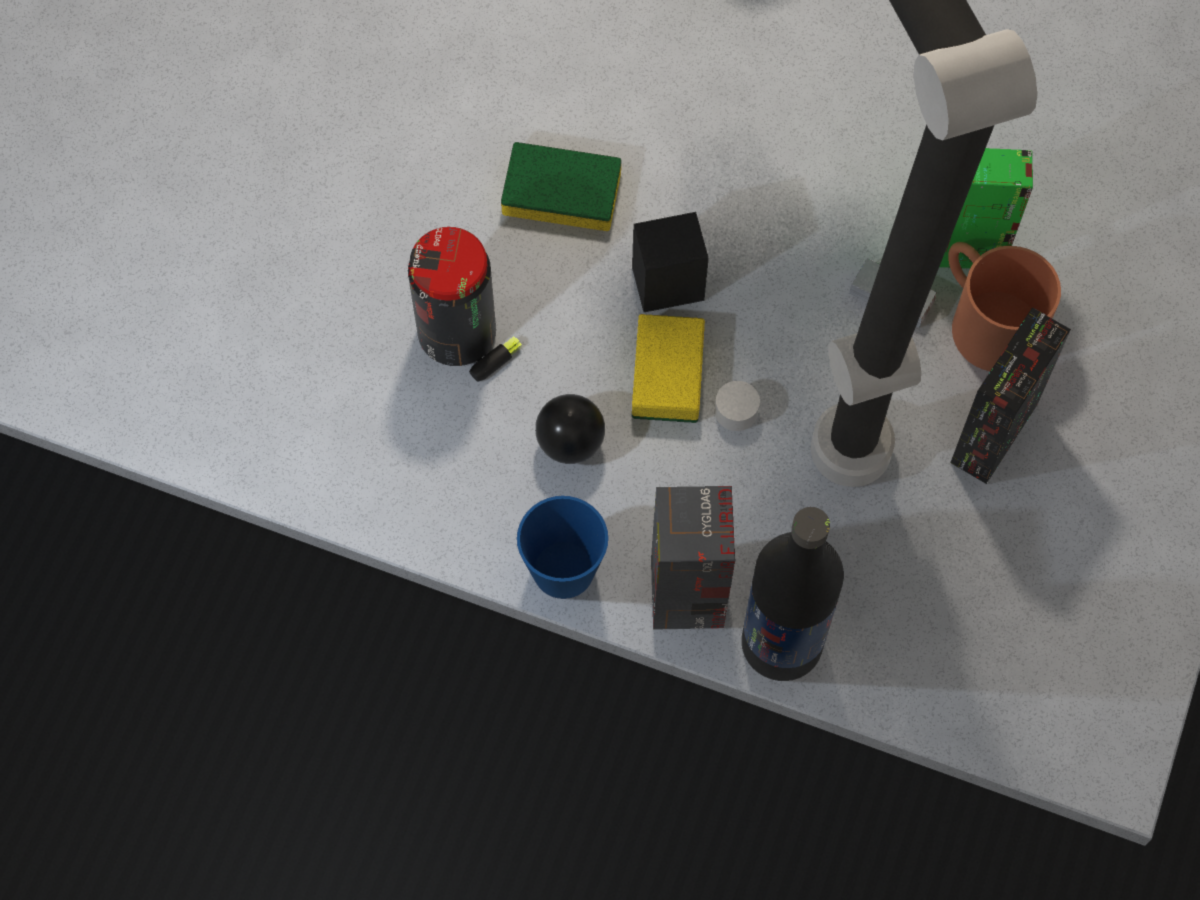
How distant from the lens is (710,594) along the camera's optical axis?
6.565 ft

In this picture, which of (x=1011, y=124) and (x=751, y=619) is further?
(x=1011, y=124)

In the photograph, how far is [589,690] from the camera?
8.868 feet

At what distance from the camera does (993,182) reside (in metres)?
2.086

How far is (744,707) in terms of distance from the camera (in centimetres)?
269.5

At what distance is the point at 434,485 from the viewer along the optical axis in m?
2.144

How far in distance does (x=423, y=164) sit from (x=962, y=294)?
56.1 centimetres

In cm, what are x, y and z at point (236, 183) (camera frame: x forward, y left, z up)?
(227.3, 36.8, 27.0)

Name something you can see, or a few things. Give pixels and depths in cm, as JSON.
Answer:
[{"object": "box", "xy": [1009, 395], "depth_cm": 200.0}, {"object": "cup", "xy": [562, 544], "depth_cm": 211.7}]

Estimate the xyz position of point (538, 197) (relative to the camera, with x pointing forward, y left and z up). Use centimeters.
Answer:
(223.7, 6.1, 25.1)

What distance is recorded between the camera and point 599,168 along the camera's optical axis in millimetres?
2250

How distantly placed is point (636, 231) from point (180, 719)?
927 mm

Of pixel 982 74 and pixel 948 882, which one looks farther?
pixel 948 882

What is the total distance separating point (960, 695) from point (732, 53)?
2.363 feet

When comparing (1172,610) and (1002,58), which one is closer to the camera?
(1002,58)

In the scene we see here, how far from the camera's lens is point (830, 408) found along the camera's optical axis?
214.2 cm

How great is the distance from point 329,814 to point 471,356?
0.725 m

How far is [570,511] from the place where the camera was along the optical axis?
2068mm
